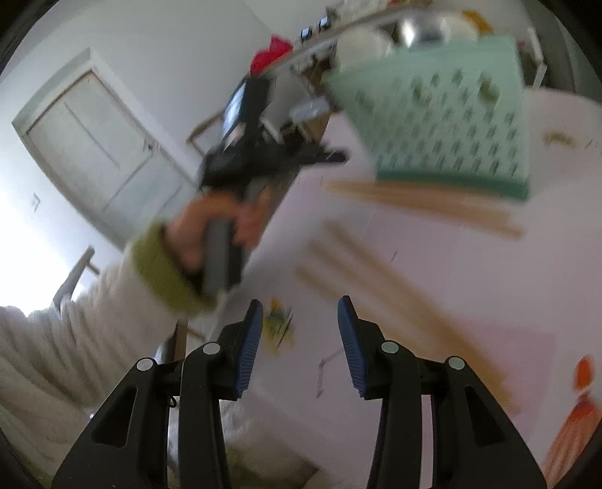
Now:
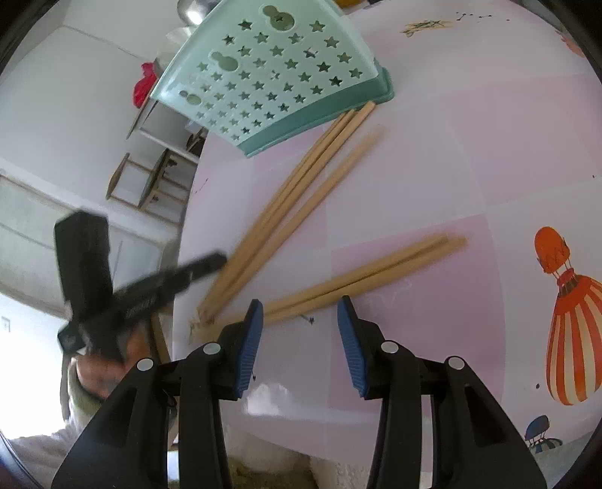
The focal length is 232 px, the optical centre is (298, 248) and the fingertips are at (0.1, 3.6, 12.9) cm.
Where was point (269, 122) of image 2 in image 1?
[420, 163]
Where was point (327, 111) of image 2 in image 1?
[473, 183]
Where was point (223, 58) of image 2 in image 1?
[420, 89]
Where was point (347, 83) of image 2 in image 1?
[502, 170]
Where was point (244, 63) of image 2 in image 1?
[436, 105]
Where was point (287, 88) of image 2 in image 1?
[455, 145]
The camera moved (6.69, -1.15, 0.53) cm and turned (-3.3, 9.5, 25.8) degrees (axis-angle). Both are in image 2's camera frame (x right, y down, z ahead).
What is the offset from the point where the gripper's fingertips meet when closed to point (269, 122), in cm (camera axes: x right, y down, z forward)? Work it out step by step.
Same point in image 1: (420, 163)
Lens distortion: too large to triangulate
Depth: about 20.0 cm
Right of the camera: about -2.8 cm
Down from the camera: about -12.2 cm
From the fingertips = (right, down, depth) - fingertips = (-2.8, -12.2, 20.0) - (0.1, 3.6, 12.9) = (-2.9, -15.8, 7.1) cm
Between the fingers? no
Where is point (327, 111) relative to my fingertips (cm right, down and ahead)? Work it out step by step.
Same point in image 1: (473, 183)
Lens distortion: too large to triangulate
Depth: about 17.7 cm
Right of the camera: about 2.5 cm
Down from the camera: about -12.0 cm
From the fingertips = (right, down, depth) - fingertips = (2.5, -12.0, 17.7) - (0.1, 3.6, 12.9) = (2.4, -15.6, 4.8) cm
Between the fingers? no
